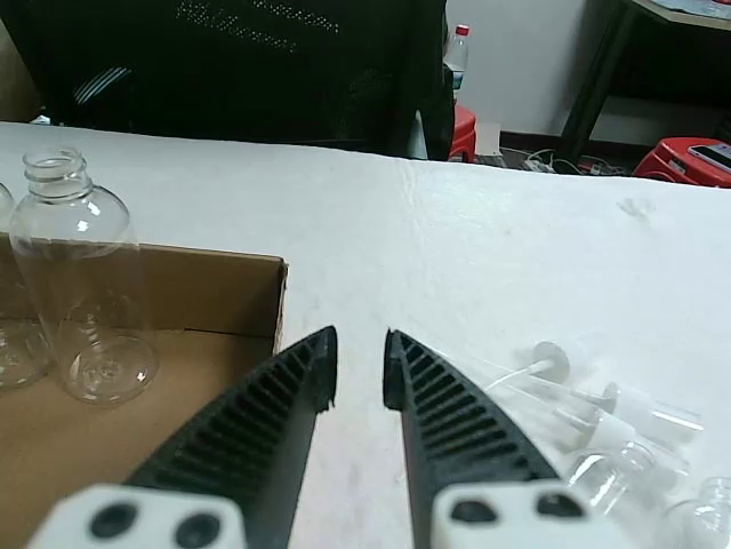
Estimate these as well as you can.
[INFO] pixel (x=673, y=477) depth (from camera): 26.0 centimeters
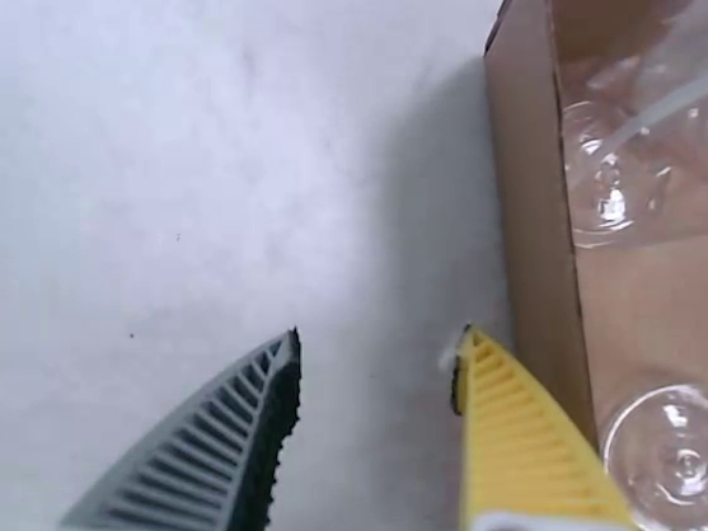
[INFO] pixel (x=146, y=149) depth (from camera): 15.8 centimeters
